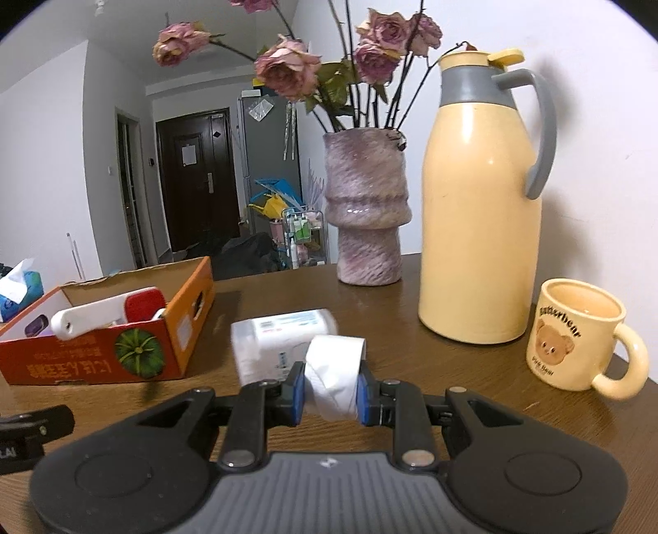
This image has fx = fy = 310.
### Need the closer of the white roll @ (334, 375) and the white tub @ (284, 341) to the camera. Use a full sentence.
From the camera's viewpoint, the closer of the white roll @ (334, 375) and the white tub @ (284, 341) is the white roll.

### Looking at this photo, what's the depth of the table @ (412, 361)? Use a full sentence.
Seen from the camera, the table @ (412, 361) lies at a depth of 29 cm.

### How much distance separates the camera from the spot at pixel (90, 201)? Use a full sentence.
From where the picture was taken, the spot at pixel (90, 201) is about 202 cm away.

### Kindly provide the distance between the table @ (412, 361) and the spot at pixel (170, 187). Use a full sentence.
Taking depth into account, the table @ (412, 361) and the spot at pixel (170, 187) are 483 cm apart.

